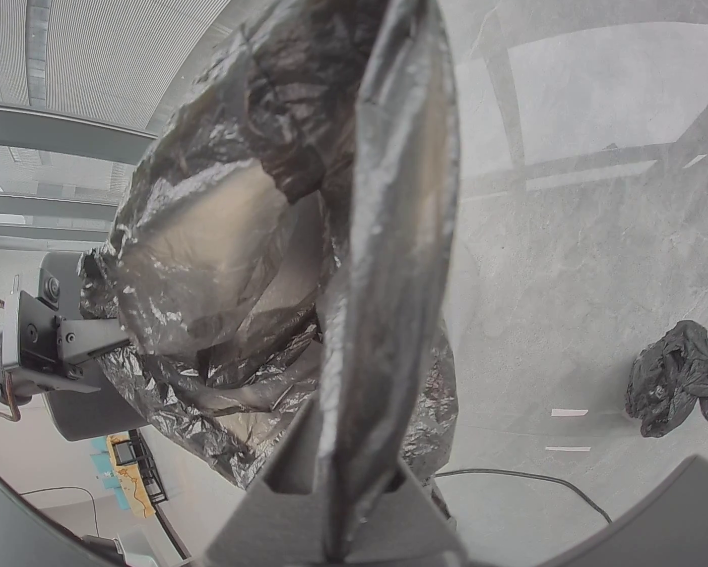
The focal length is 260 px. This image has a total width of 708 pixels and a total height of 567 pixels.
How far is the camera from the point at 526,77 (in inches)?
9.97

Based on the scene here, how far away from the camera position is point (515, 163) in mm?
287

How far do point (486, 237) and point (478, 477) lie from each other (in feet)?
1.161

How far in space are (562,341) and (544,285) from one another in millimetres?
74

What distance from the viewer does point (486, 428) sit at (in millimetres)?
329

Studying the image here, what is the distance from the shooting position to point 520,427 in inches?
11.88

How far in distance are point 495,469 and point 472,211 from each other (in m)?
0.371

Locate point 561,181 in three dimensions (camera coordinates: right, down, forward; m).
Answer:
(0.258, -0.117, 0.258)

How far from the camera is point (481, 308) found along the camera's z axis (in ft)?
1.087

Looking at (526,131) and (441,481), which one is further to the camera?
(441,481)

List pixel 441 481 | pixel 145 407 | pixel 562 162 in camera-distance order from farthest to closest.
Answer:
pixel 441 481
pixel 562 162
pixel 145 407

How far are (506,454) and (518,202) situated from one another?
1.127 ft

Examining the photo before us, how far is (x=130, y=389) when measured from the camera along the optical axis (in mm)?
134

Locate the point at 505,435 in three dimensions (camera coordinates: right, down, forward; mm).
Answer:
(212, 213, 313)

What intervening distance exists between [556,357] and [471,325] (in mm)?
117

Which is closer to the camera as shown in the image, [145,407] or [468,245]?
[145,407]

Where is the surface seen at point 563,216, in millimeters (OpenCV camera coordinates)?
(257, -74, 264)

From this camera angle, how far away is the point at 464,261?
340mm

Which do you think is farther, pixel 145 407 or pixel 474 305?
pixel 474 305

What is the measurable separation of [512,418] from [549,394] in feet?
0.193

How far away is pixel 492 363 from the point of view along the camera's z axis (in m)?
0.326

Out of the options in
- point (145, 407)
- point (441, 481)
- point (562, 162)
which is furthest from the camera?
point (441, 481)

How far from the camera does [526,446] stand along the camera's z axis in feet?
0.967
